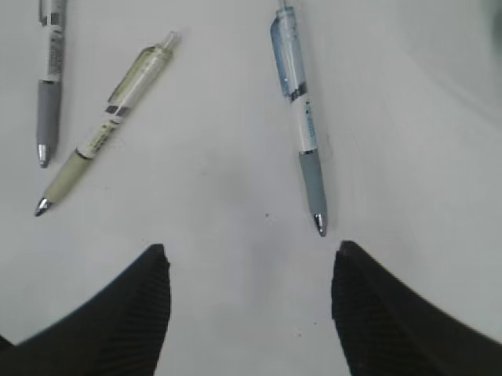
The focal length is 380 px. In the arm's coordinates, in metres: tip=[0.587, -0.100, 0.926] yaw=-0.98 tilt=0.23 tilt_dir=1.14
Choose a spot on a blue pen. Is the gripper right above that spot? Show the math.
Blue pen: at (300, 124)
Going straight down, the gripper lands at: (268, 166)
Error right in the image ≈ 0.019 m
Error up in the image ≈ 0.028 m
Image right, in the arm's axes = (cos(yaw), sin(yaw)) = (cos(-0.98), sin(-0.98)) = (0.557, -0.830)
Image up, in the arm's axes = (-sin(yaw), cos(yaw)) = (0.830, 0.557)
Move = error right × image right + error up × image up = 0.019 × (0.557, -0.830) + 0.028 × (0.830, 0.557) = (0.034, 0.000) m
Target = tip + move = (0.587, -0.100) + (0.034, 0.000) = (0.621, -0.100) m
Length of the move = √(0.034² + 0.000²) = 0.034 m
Lined up (within 0.02 m)? 0.034 ≥ 0.02, so no
